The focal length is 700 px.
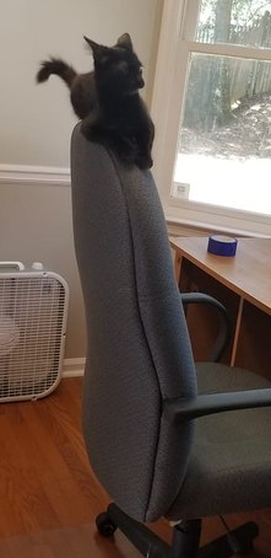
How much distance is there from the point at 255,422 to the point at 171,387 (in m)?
0.44

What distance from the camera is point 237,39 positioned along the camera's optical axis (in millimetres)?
2532

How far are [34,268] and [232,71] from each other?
3.39 ft

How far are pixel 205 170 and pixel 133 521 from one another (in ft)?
4.64

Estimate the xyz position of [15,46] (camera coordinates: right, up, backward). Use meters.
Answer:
(-0.41, 0.80, -2.36)

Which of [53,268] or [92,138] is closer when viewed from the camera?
[92,138]

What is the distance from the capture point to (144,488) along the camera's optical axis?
4.24ft

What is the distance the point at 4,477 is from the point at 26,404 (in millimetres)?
470

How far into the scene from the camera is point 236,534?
189 cm

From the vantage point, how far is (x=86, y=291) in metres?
1.36

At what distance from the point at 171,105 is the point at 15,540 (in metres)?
1.61

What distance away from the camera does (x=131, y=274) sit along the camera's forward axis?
117cm

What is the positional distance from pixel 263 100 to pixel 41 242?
3.24 feet

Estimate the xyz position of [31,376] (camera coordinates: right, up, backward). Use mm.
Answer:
(-383, -357, -2597)

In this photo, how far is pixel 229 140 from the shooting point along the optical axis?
264cm

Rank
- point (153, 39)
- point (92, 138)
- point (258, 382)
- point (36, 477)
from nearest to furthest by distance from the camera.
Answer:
1. point (92, 138)
2. point (258, 382)
3. point (36, 477)
4. point (153, 39)

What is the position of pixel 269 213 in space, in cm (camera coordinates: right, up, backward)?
(51, 25, -265)

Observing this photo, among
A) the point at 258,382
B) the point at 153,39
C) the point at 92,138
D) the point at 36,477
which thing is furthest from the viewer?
the point at 153,39

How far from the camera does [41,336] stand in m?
2.55

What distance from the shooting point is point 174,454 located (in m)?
1.25

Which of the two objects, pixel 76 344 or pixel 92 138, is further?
pixel 76 344

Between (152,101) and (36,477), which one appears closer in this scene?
(36,477)

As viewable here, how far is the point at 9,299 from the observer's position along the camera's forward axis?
2465 mm
